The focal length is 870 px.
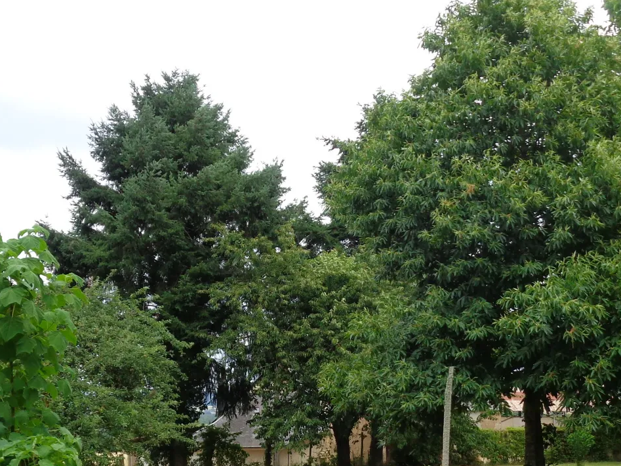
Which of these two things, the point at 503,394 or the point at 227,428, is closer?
the point at 503,394

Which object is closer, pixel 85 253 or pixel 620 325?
pixel 620 325

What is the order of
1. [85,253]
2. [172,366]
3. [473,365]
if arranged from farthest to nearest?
[85,253] → [172,366] → [473,365]

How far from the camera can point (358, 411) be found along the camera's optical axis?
26.7 metres

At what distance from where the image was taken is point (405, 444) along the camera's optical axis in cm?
2702

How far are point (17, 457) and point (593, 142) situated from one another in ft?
33.3

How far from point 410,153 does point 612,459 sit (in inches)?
999

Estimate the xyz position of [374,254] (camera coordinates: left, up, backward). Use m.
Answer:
(-1.20, -0.41, -16.18)

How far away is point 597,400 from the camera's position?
44.0 feet

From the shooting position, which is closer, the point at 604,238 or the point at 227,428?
the point at 604,238

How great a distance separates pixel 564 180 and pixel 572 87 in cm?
214

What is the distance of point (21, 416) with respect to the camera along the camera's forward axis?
1213cm

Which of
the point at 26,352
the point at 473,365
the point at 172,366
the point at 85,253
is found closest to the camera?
the point at 26,352

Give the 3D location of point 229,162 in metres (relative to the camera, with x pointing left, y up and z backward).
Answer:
(2.85, 2.47, -31.96)

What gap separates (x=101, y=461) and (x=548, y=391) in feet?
36.4

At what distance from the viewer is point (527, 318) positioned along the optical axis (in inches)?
510

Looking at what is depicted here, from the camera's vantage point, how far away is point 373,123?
56.2 ft

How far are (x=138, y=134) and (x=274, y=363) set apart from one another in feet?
33.0

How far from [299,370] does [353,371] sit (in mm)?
9725

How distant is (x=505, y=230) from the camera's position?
1444 cm

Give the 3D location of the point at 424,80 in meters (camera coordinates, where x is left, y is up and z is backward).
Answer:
(-2.16, 2.82, -16.42)

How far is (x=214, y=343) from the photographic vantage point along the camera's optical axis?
99.9ft

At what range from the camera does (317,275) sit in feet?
93.2
